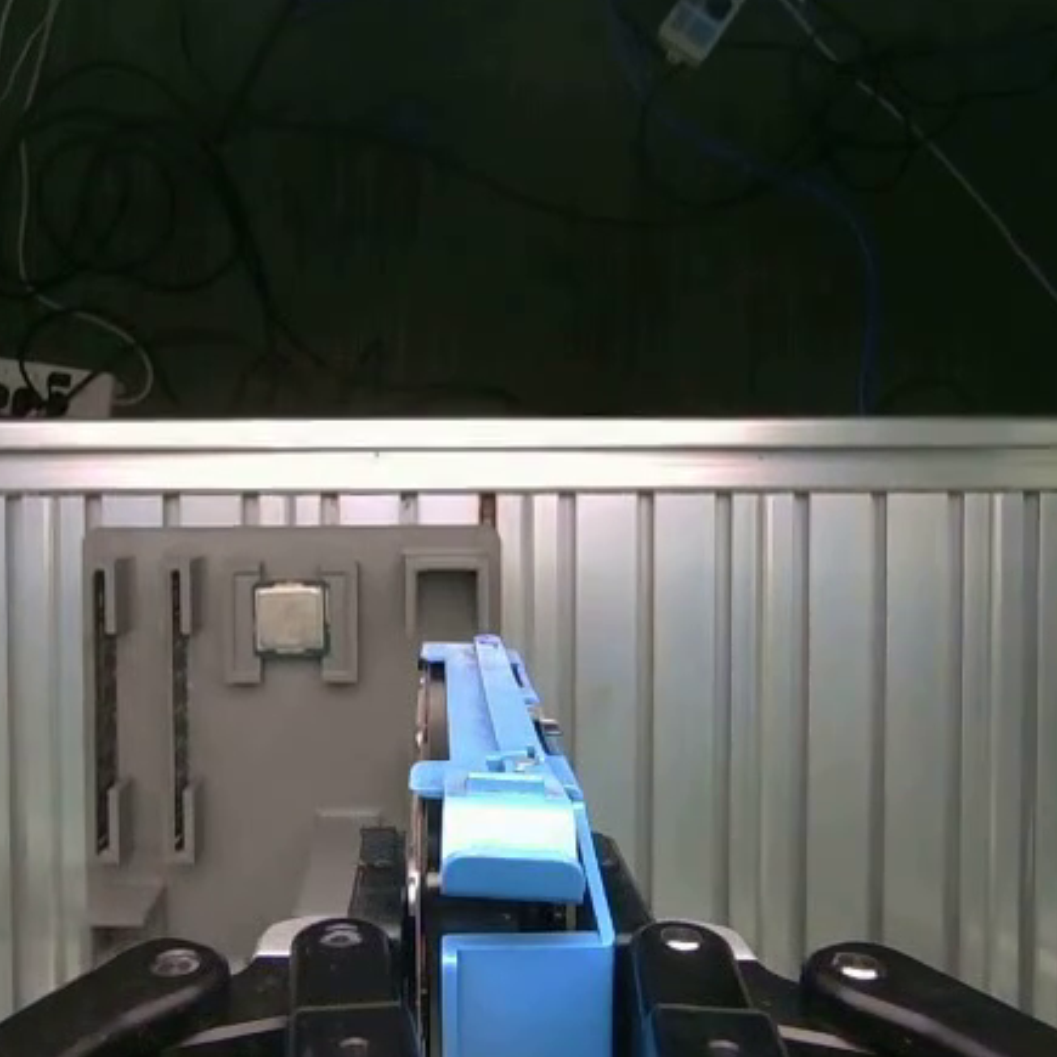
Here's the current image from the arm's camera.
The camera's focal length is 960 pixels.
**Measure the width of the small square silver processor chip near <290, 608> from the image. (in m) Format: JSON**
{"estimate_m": 0.034}

